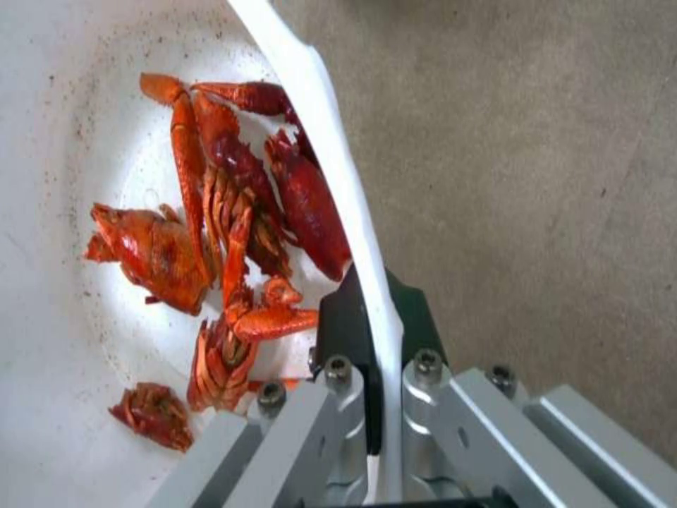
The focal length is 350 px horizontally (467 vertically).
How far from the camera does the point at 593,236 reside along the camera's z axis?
1.889 ft

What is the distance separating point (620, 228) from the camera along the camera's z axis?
56.2 cm

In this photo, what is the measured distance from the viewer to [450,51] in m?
0.65

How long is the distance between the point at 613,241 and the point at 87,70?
70.8 cm

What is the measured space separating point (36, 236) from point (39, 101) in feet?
0.18

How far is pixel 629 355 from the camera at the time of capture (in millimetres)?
591

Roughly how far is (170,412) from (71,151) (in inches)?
4.73

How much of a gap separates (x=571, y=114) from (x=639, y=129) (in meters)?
0.09

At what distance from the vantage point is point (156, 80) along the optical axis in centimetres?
17.1

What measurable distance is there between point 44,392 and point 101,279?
0.05 m

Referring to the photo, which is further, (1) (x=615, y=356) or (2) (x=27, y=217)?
(1) (x=615, y=356)

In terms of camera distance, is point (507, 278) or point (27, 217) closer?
point (27, 217)

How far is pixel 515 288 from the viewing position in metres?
0.64

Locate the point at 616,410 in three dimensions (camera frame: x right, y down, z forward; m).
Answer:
(0.492, 0.206, 0.602)

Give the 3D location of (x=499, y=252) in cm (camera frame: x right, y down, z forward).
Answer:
(30.3, -0.3, 64.5)

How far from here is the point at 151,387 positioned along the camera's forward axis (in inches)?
7.94

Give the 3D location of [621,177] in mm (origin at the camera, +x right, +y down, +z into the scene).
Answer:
(460, -94, 553)

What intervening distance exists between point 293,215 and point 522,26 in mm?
627

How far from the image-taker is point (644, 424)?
1.927ft

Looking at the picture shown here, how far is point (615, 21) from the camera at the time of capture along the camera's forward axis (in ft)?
1.77

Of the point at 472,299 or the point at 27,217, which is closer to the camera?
the point at 27,217
